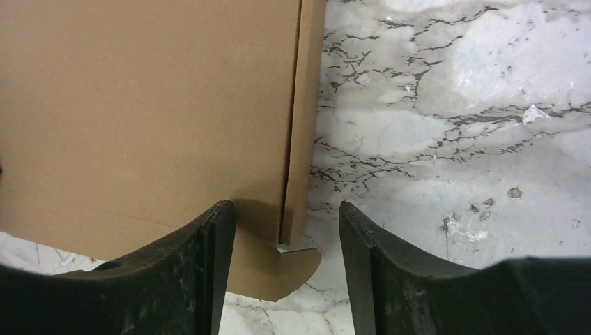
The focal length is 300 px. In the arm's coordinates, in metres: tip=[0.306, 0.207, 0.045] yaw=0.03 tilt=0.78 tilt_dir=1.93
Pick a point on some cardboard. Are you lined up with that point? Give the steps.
Cardboard: at (159, 93)
Spot straight below the gripper: (286, 207)
Gap right in the picture ≈ -0.065 m
Gap up in the picture ≈ 0.057 m
Picture right, in the arm's axes = (cos(yaw), sin(yaw)) = (cos(0.03), sin(0.03)) = (1.000, 0.030)
Picture up, in the arm's axes = (-sin(yaw), cos(yaw)) = (-0.030, 1.000)
Move = gap right * picture right + gap up * picture up = -0.065 * (1.000, 0.030) + 0.057 * (-0.030, 1.000) = (-0.067, 0.055) m
Goal = tip + move = (0.306, 0.207) + (-0.067, 0.055) = (0.239, 0.262) m
Distance to move = sqrt((-0.067)^2 + 0.055^2) = 0.087 m
Lined up (within 0.02 m)? 0.087 >= 0.02, so no
